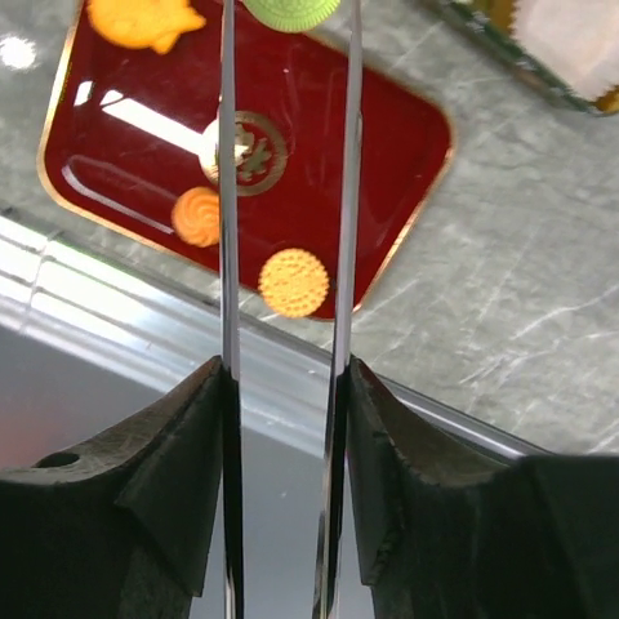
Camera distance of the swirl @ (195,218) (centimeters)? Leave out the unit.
34.8
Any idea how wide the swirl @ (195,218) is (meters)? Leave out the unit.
0.033
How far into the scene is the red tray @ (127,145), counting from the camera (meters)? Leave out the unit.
0.339
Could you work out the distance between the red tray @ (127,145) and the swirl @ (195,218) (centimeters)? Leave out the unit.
6.6
